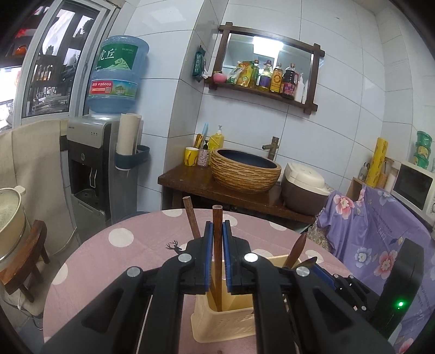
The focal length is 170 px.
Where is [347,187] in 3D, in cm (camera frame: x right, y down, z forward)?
(106.5, 4.2, 105.9)

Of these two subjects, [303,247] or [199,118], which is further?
[199,118]

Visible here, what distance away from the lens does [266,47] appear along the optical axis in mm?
852

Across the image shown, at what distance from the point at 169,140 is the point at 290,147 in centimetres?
79.3

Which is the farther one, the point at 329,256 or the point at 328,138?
the point at 328,138

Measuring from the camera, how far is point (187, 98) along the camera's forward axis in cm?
85.9

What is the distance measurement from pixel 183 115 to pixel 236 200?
553 mm

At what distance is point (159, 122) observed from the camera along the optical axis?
2.490 feet

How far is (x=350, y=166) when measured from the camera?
100.3 cm

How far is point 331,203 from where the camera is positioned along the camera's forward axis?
71.1 centimetres

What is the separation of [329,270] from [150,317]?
1.751 feet

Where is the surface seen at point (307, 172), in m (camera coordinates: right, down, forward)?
(0.406, -0.047, 0.678)

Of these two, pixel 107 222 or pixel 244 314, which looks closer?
pixel 244 314

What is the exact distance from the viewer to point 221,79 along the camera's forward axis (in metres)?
0.92

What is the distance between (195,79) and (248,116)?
0.43m

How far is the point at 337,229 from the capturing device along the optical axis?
25.18 inches

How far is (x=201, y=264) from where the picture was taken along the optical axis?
7.8 centimetres
